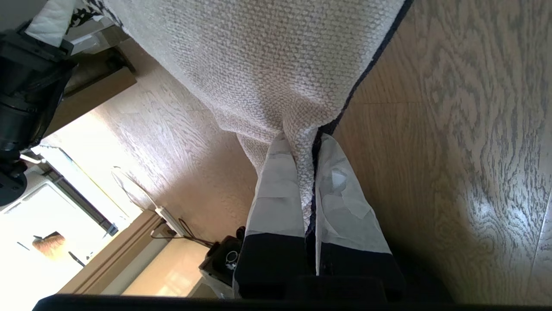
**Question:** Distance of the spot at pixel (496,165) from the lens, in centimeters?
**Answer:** roughly 34.1 cm

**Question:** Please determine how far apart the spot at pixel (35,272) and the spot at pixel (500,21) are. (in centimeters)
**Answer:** roughly 413.7 cm

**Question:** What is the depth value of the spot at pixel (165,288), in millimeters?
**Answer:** roughly 1328 mm

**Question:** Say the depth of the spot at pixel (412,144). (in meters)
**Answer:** roughly 0.391 m

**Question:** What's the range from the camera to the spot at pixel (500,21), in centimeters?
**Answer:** roughly 25.1 cm

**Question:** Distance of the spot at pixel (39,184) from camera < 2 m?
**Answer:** no

